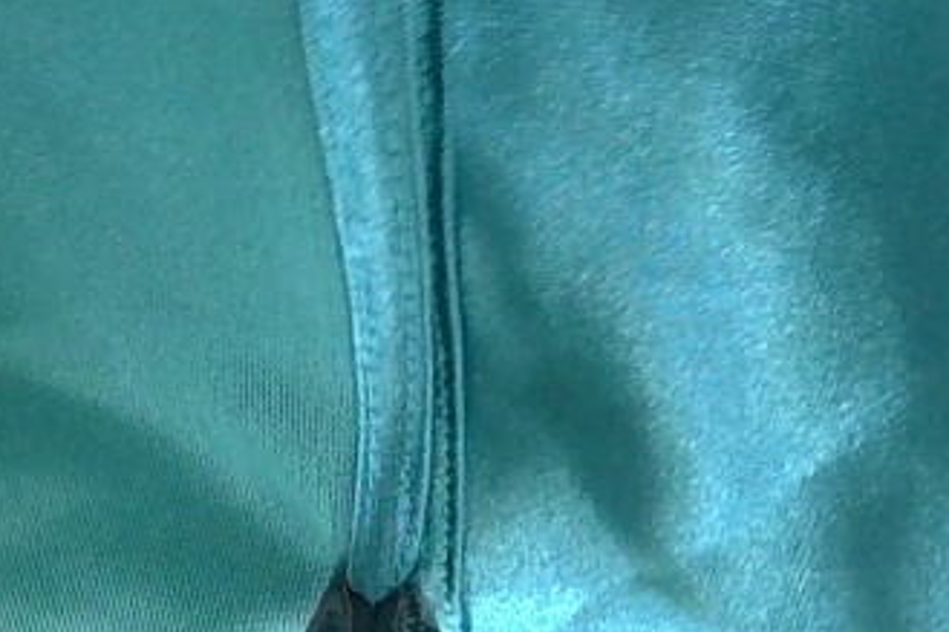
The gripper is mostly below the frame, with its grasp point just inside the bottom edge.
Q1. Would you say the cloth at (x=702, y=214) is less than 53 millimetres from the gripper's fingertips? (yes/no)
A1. no

